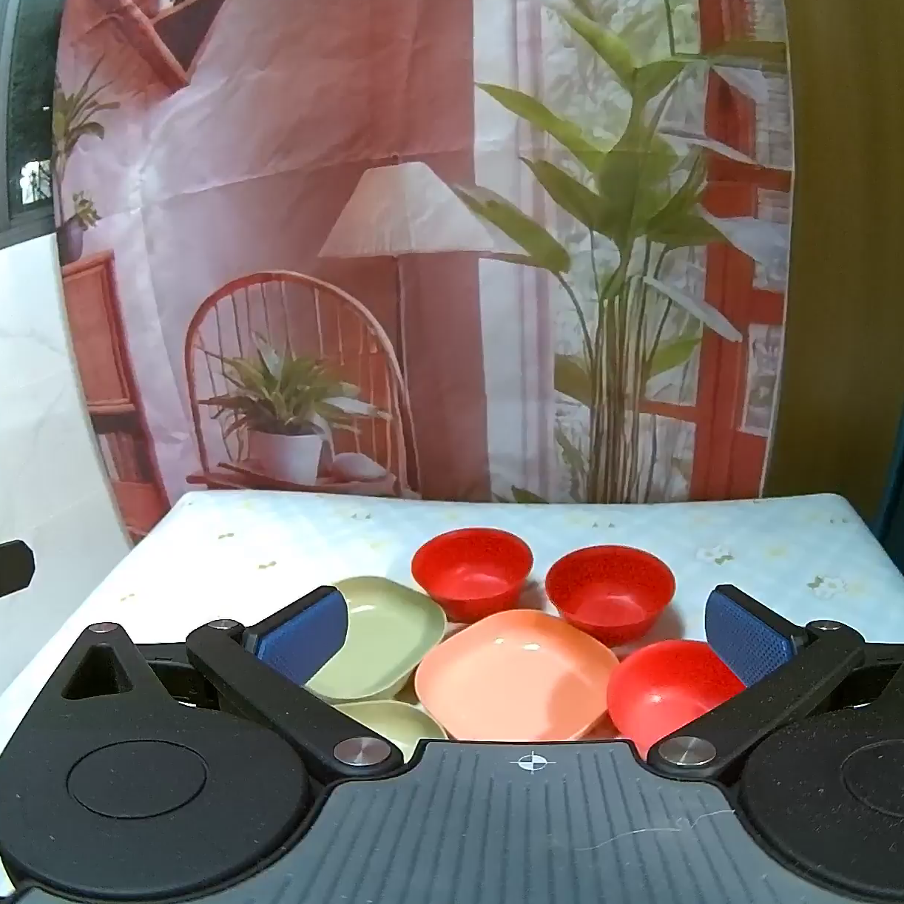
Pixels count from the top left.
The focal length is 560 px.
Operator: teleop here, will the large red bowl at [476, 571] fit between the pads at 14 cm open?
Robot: yep
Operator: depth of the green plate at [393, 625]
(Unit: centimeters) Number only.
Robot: 50.0
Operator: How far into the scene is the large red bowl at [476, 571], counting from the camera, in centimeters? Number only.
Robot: 55.8
